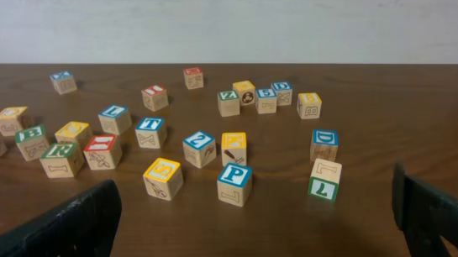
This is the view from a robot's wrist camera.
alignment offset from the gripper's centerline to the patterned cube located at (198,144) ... 6.7 cm left, then 11.1 cm down
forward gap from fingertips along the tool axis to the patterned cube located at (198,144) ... 21.1 cm
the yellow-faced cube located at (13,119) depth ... 37.5 cm
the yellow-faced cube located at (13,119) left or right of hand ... Left
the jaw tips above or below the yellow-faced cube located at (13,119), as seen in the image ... Below
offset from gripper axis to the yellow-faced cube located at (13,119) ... 33.4 cm left, then 10.4 cm down
